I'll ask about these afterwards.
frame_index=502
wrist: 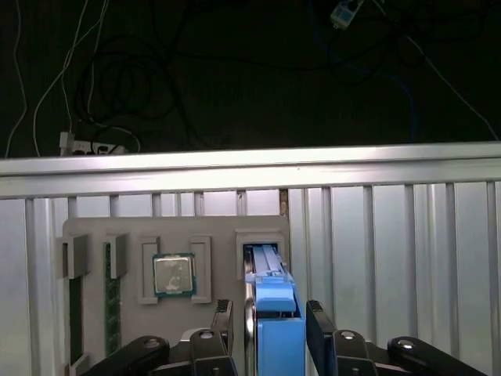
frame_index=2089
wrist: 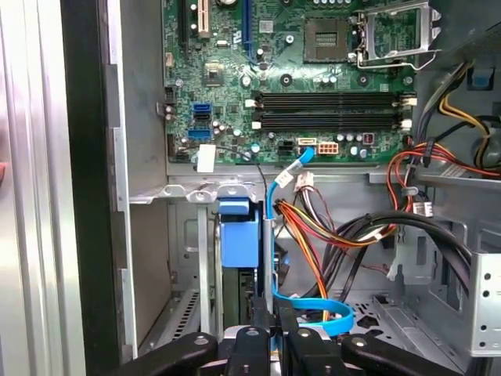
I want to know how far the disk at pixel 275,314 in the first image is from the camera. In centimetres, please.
The photo places the disk at pixel 275,314 in the first image at a depth of 13.4 cm.
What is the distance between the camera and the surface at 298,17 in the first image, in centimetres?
The depth of the surface at 298,17 in the first image is 110.8 cm.
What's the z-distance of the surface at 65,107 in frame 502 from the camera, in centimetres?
The camera's distance to the surface at 65,107 in frame 502 comes out to 111.3 cm.
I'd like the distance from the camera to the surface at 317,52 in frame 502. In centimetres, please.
The surface at 317,52 in frame 502 sits 111.2 cm from the camera.
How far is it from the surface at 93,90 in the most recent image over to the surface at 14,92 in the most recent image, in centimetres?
The actual distance between the surface at 93,90 in the most recent image and the surface at 14,92 in the most recent image is close to 25.0 cm.
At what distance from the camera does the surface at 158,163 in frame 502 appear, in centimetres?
Relative to the camera, the surface at 158,163 in frame 502 sits at a depth of 28.8 cm.
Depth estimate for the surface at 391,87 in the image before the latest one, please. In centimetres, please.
The surface at 391,87 in the image before the latest one has a depth from the camera of 111.9 cm.
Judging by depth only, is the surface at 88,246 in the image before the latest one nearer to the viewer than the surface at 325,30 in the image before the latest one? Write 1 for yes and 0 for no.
1
